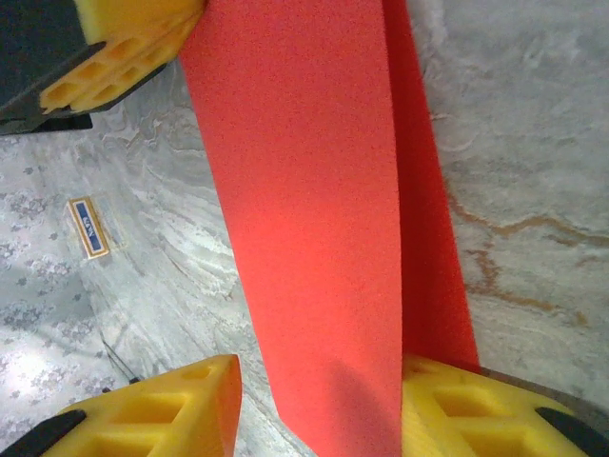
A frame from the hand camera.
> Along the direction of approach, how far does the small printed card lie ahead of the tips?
0.255 metres
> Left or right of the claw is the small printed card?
left
